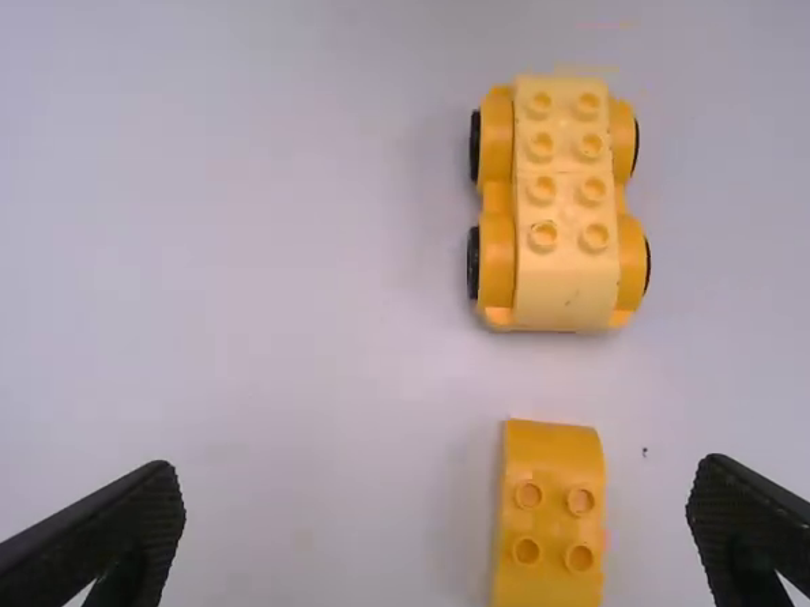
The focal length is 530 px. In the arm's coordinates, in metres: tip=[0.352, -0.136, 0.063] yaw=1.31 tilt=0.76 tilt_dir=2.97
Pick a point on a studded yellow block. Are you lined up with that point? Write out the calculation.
Studded yellow block: pixel (549, 551)
Going straight down, the gripper lands at: (462, 473)
Error right in the image ≈ 0.027 m
Error up in the image ≈ -0.022 m
Image right, in the arm's axes = (cos(yaw), sin(yaw)) = (cos(1.31), sin(1.31)) = (0.258, 0.966)
Image up, in the arm's axes = (-sin(yaw), cos(yaw)) = (-0.966, 0.258)
Move = error right × image right + error up × image up = 0.027 × (0.258, 0.966) + (-0.022) × (-0.966, 0.258) = (0.028, 0.020) m
New position = tip + move = (0.352, -0.136) + (0.028, 0.020) = (0.380, -0.116) m
Distance to move = √(0.028² + 0.020²) = 0.034 m
Lined up (within 0.02 m)? 0.034 ≥ 0.02, so no
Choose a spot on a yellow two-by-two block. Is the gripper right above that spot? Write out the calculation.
Yellow two-by-two block: pixel (557, 256)
Going straight down, the gripper lands at: (462, 473)
Error right in the image ≈ 0.033 m
Error up in the image ≈ 0.066 m
Image right, in the arm's axes = (cos(yaw), sin(yaw)) = (cos(1.31), sin(1.31)) = (0.258, 0.966)
Image up, in the arm's axes = (-sin(yaw), cos(yaw)) = (-0.966, 0.258)
Move = error right × image right + error up × image up = 0.033 × (0.258, 0.966) + 0.066 × (-0.966, 0.258) = (-0.055, 0.049) m
New position = tip + move = (0.352, -0.136) + (-0.055, 0.049) = (0.297, -0.087) m
Distance to move = √((-0.055)² + 0.049²) = 0.074 m
Lined up (within 0.02 m)? 0.074 ≥ 0.02, so no
